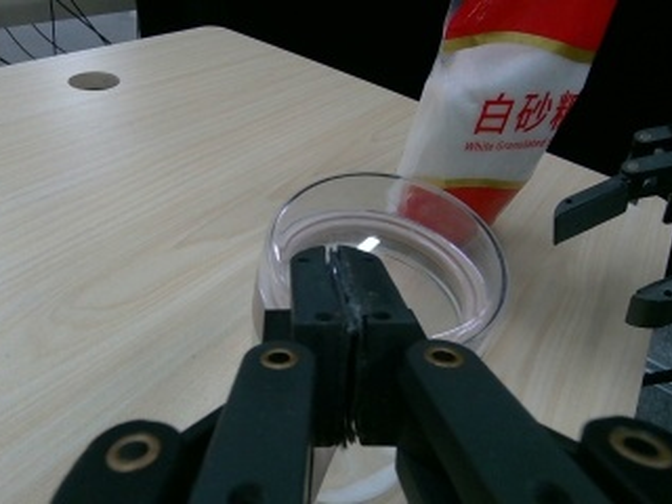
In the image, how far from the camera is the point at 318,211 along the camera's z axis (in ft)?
0.556

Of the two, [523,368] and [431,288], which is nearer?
[431,288]

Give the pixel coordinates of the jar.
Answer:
(479,253)

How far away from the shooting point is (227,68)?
0.521 m

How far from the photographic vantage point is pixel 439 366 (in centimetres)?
7.2

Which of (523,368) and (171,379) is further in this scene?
(523,368)

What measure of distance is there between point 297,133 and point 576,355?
0.947ft

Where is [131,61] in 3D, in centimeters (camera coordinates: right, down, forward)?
(-22.9, -21.3, 48.9)

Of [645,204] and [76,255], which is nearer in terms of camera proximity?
[76,255]

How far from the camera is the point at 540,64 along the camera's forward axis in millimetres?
236

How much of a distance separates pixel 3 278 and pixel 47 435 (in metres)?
0.105

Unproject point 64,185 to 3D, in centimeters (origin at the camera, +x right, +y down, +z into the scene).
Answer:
(-19.3, -4.7, 30.6)

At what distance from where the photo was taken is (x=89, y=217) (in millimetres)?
288

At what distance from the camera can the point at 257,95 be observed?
477mm

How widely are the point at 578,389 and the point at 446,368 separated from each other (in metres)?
0.225

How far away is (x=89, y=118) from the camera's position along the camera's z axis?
0.382m

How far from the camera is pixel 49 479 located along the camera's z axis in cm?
17.1

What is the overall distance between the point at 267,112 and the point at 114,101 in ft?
0.478
